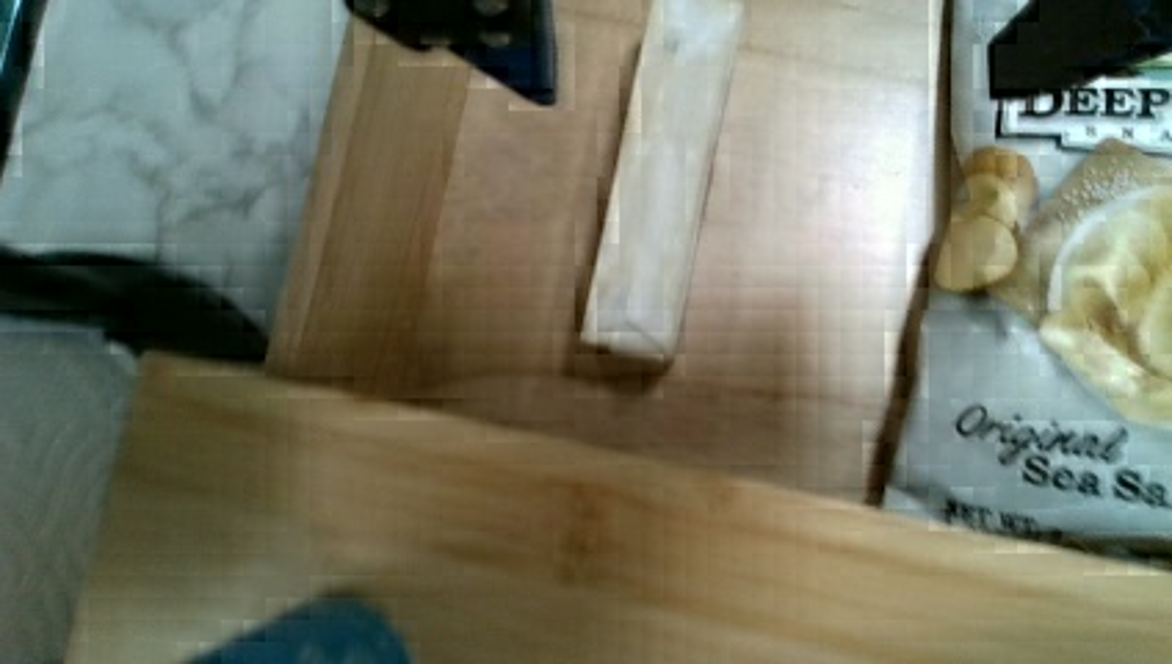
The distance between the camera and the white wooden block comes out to 27.6 centimeters.
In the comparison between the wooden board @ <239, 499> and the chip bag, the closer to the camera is the wooden board.
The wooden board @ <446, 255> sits 30.8 centimeters from the camera.
